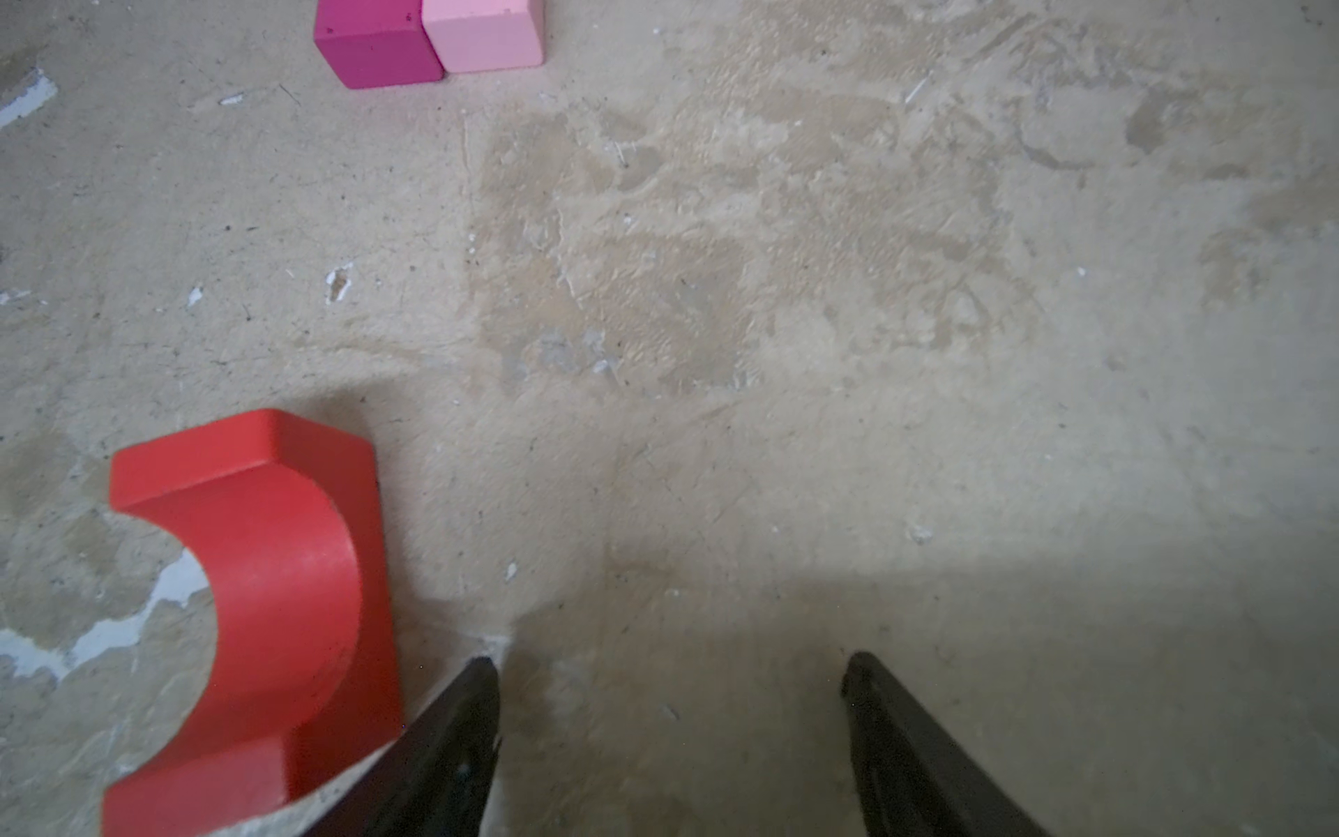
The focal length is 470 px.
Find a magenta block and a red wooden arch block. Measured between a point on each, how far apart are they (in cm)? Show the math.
Magenta block: at (374, 44), depth ≈ 12.7 cm
Red wooden arch block: at (258, 486), depth ≈ 8.5 cm
Offset in the image plane ≈ 10.6 cm
Depth offset = 12.7 - 8.5 = 4.2 cm
Distance = sqrt(offset in the image plane^2 + depth offset^2) = sqrt(10.6^2 + 4.2^2) = 11.4 cm
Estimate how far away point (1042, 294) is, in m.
0.118
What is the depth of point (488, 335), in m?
0.118
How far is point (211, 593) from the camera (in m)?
0.105
